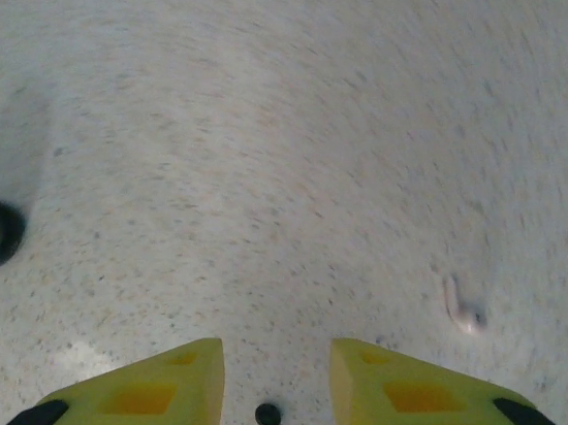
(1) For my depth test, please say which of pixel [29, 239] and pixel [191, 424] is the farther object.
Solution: pixel [29, 239]
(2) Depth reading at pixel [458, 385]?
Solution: 2.7 inches
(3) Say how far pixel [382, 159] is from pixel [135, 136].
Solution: 6.7 inches
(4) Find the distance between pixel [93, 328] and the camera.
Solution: 10.3 inches
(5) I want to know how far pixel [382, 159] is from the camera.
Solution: 10.0 inches
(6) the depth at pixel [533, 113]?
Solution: 9.7 inches
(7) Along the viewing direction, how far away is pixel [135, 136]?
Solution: 11.1 inches
